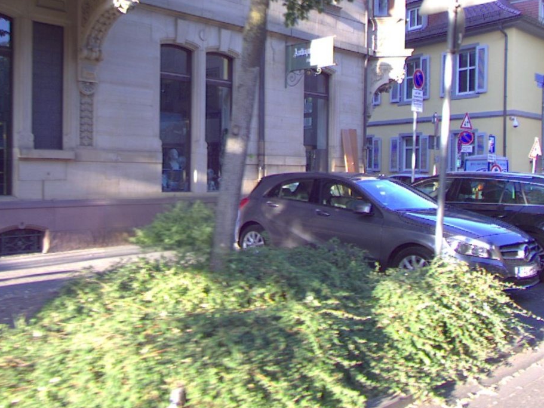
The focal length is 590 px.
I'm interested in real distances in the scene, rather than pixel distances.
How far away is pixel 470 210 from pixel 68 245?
626 centimetres

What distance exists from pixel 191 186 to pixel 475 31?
68.2ft

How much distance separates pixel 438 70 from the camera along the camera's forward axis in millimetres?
30036

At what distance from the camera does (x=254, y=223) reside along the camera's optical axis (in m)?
9.14

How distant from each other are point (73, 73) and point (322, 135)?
753 centimetres

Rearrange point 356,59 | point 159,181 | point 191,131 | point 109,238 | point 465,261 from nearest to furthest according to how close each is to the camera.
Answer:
point 465,261 < point 109,238 < point 159,181 < point 356,59 < point 191,131

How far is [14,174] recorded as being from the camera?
30.2ft

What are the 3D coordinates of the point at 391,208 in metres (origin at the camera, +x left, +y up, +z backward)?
(-1.44, -0.05, -7.59)

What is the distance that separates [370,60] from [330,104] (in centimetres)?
206

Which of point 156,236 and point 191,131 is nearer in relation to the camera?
point 156,236

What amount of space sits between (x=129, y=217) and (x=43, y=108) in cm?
233

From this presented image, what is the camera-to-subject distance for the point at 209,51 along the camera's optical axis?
40.6ft

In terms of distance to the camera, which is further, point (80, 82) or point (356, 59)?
point (356, 59)

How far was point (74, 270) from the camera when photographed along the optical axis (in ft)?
26.0

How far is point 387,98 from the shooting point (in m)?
32.5

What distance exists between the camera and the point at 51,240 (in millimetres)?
9553

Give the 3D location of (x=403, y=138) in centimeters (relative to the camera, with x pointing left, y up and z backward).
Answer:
(-670, 329, -3191)

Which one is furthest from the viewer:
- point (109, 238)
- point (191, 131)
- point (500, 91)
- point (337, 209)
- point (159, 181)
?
point (500, 91)

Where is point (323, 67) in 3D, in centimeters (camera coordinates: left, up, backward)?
(-127, 331, -1507)

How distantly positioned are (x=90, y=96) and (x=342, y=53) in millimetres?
7453

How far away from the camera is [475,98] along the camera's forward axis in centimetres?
2856

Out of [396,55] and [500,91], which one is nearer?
[396,55]

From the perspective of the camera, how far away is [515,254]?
7173 millimetres
